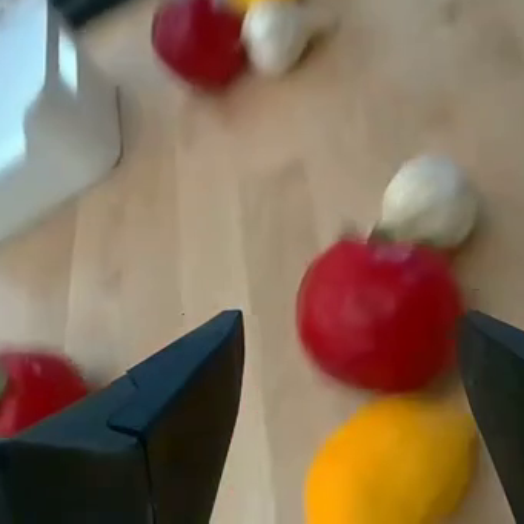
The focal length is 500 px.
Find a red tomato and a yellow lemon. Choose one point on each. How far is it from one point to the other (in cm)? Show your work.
Red tomato: pixel (380, 294), depth ≈ 18.4 cm
Yellow lemon: pixel (394, 463), depth ≈ 17.2 cm
Offset across the image ≈ 5.8 cm
Depth offset = 18.4 - 17.2 = 1.2 cm
Straight-line distance = sqrt(offset across the image^2 + depth offset^2) = sqrt(5.8^2 + 1.2^2) = 5.9 cm
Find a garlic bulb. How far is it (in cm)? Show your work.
Position in the image: (427, 198)
Opposite edges: (384, 190), (476, 211)
Size in pixels = sqrt((476 - 384)^2 + (211 - 190)^2) = 94 px
Real size ≈ 4.2 cm
Distance = focal length * real size / size in pixels = 500 * 4.2 / 94 = 22.3 cm
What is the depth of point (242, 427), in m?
0.25
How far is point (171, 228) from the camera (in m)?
0.34
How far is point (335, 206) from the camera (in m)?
0.29
